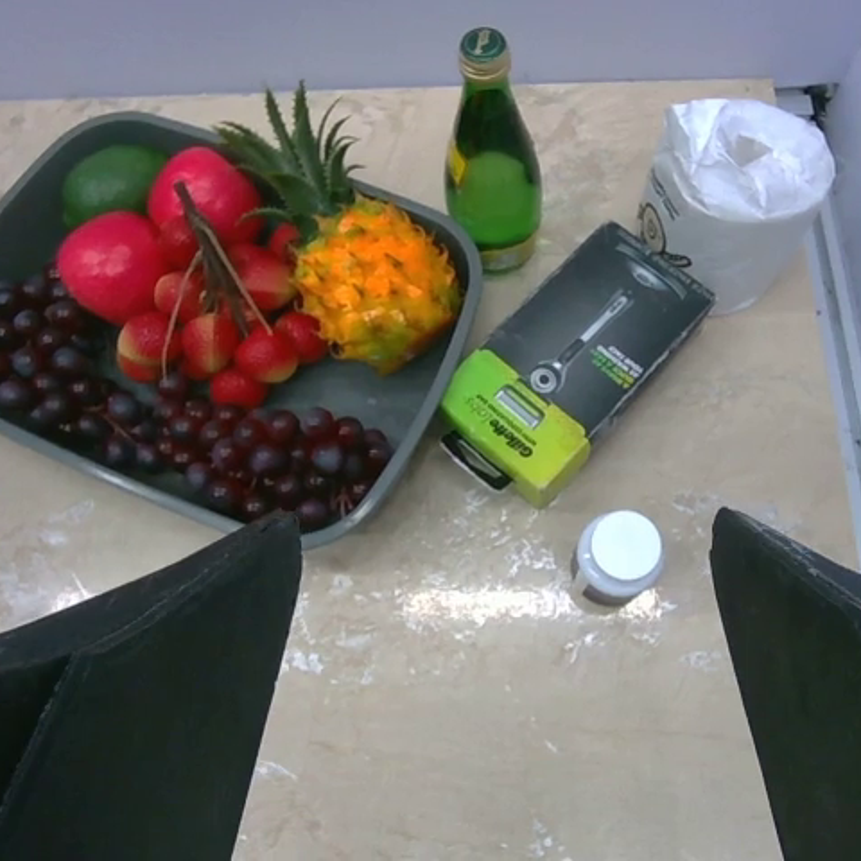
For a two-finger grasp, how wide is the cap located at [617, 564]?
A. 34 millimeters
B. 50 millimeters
B.
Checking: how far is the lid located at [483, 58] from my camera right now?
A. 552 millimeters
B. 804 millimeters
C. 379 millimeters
C.
